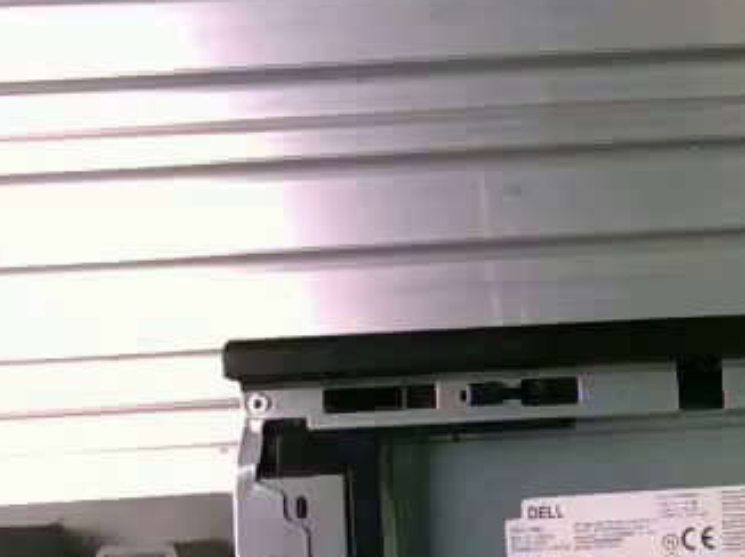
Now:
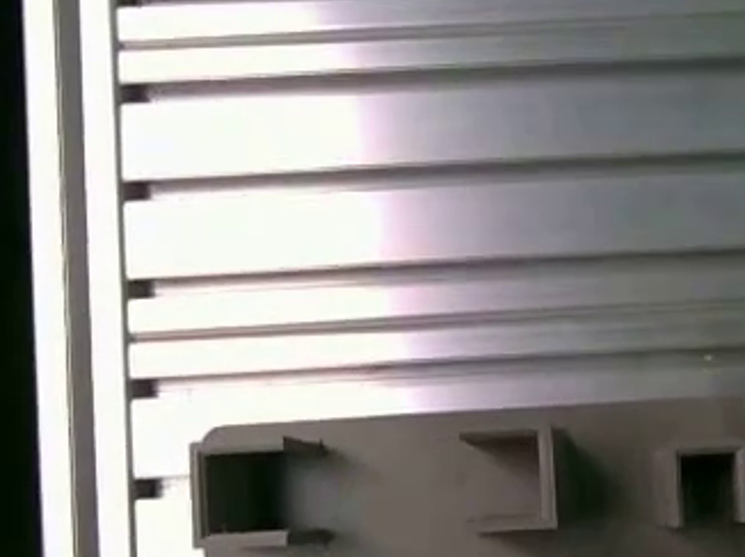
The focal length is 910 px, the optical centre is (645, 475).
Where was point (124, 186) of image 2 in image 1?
out of view
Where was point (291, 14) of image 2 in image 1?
out of view
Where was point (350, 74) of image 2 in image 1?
out of view
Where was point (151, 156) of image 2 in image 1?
out of view
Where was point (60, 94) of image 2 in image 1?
out of view
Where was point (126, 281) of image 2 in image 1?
out of view
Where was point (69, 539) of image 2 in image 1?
out of view
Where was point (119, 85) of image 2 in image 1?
out of view
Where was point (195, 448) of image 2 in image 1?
out of view
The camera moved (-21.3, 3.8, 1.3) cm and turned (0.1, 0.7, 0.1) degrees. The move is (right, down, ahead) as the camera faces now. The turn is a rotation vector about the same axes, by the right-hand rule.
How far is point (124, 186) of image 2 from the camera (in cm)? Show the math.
Match in image 1: out of view, so can't triangulate
Depth by eye ≈ 36.0 cm
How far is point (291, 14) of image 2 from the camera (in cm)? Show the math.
Match in image 1: out of view, so can't triangulate
Depth by eye ≈ 36.3 cm
